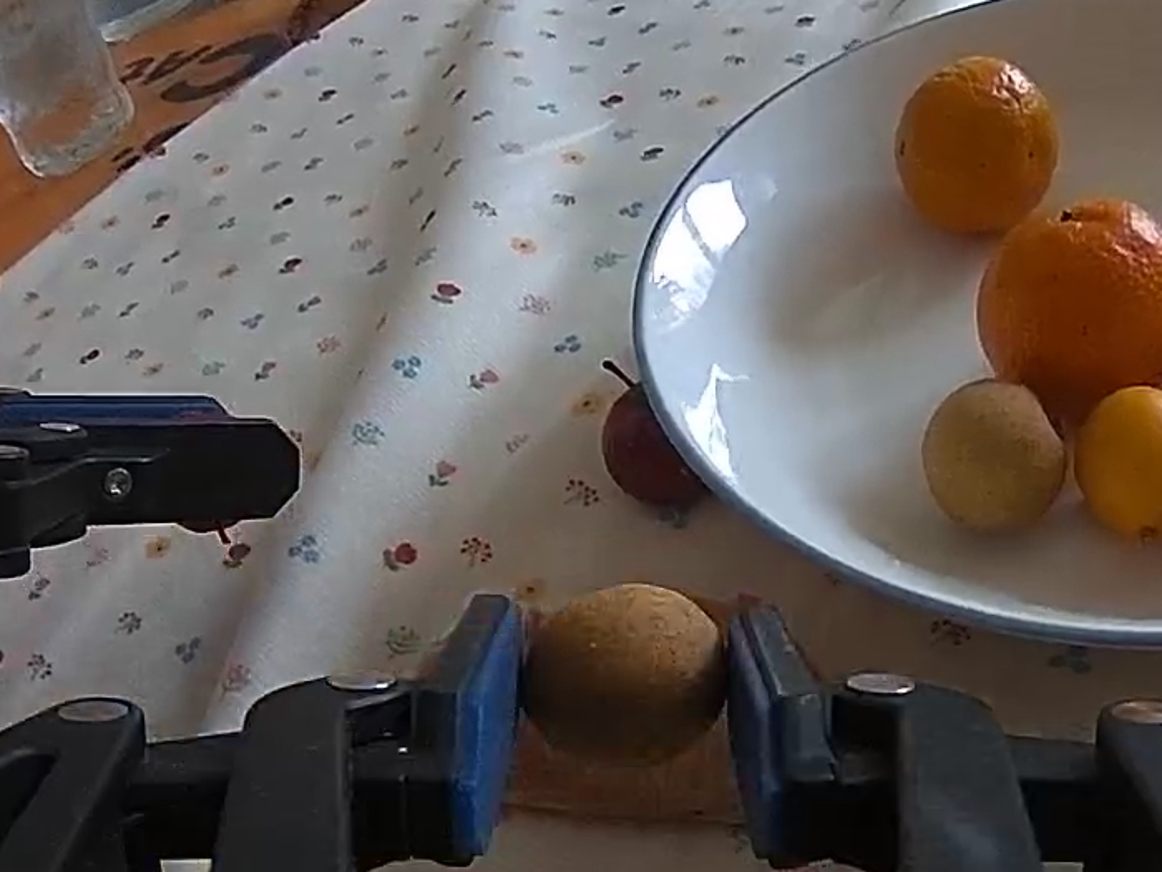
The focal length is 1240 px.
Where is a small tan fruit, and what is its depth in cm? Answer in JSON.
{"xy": [996, 459], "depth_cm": 20.4}
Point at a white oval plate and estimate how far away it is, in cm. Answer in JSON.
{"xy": [804, 323], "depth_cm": 26.8}
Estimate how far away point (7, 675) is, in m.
0.268
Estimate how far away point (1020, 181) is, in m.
0.269
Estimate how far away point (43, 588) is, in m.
0.291
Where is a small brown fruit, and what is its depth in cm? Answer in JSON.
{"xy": [628, 668], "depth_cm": 12.3}
